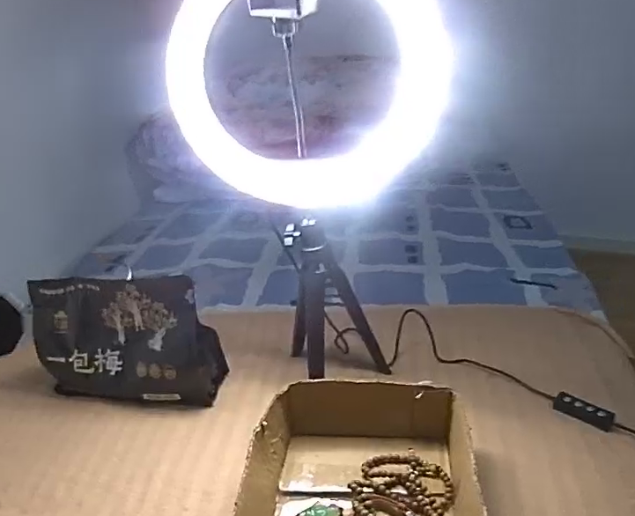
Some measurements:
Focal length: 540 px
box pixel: (468, 509)
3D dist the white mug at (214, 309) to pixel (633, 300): no white mug visible
